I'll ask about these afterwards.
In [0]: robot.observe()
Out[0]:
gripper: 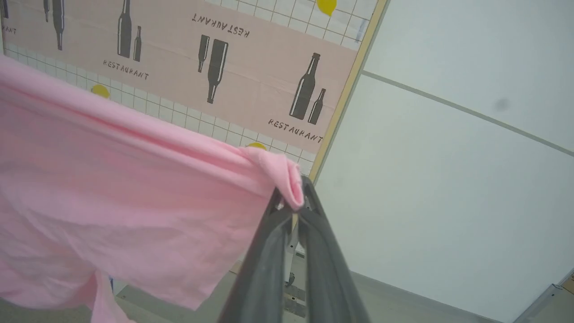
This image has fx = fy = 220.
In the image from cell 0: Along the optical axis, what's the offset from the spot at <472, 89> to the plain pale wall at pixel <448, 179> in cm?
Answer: Roughly 11.5cm farther from the camera.
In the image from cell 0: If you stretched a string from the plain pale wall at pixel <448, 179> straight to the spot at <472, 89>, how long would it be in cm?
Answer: It comes to 34.7cm.
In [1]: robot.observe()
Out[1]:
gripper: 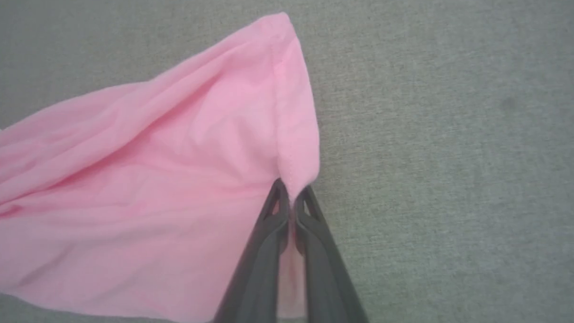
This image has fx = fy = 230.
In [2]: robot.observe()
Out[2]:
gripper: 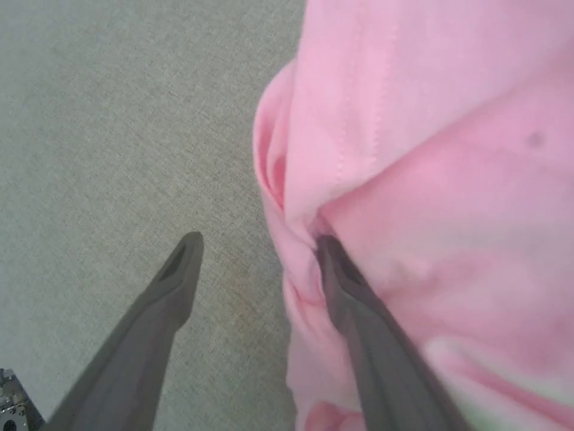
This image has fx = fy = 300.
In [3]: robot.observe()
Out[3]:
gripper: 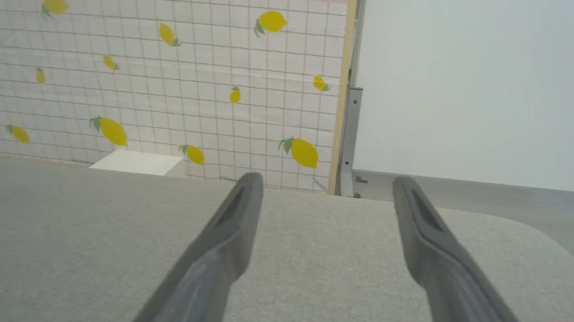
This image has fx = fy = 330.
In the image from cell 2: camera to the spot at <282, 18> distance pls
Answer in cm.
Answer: The depth is 16.5cm.
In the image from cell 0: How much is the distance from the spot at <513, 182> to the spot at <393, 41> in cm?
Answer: Roughly 75.0cm.
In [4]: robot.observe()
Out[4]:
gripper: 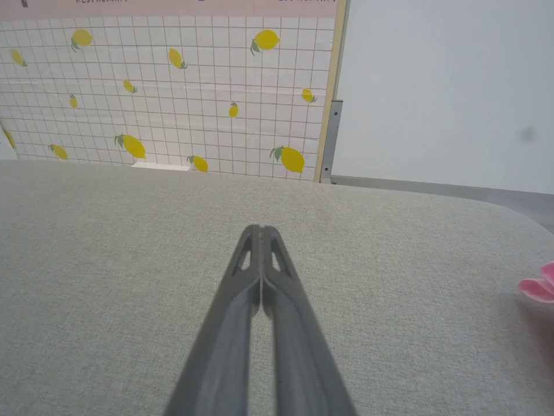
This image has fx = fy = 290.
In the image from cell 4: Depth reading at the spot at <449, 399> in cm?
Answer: It's about 20.5cm away.
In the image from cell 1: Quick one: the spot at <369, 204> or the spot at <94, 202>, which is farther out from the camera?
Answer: Probably the spot at <94, 202>.
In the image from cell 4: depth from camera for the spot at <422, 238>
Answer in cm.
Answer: Close to 36.3cm.
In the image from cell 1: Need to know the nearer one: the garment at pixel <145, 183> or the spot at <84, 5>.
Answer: That would be the garment at pixel <145, 183>.
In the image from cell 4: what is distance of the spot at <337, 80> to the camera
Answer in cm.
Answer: The spot at <337, 80> sits about 97.7cm away.
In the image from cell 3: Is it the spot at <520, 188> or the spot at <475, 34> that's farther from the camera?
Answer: The spot at <520, 188> lies farther out.
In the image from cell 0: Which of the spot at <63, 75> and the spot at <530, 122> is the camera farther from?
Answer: The spot at <530, 122> is further away.
